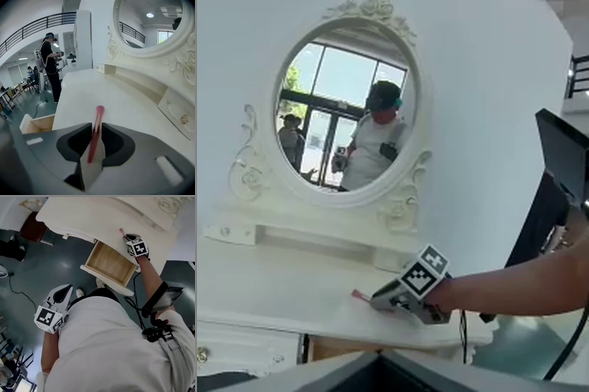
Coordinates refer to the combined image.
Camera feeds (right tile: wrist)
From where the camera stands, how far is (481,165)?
2.861 ft

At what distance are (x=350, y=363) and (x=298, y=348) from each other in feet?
1.282

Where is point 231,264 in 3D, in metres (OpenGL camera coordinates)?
(-0.423, -0.160, -0.456)

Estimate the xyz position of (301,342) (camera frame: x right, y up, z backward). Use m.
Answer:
(-0.186, -0.292, -0.350)

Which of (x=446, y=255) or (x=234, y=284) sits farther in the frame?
(x=446, y=255)

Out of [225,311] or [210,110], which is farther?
[210,110]

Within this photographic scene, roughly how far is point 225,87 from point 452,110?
2.523 ft

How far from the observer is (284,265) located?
0.539 metres

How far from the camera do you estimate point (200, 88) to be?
1.838ft

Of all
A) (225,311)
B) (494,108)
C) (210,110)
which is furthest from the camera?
(494,108)

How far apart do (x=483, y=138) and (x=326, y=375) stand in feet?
3.036

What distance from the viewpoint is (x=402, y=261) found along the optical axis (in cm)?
69.3

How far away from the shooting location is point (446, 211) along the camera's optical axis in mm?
860

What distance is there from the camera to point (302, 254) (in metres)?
0.635

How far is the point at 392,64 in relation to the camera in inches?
28.70

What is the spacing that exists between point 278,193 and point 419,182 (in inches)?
19.18

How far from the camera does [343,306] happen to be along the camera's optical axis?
0.454 metres
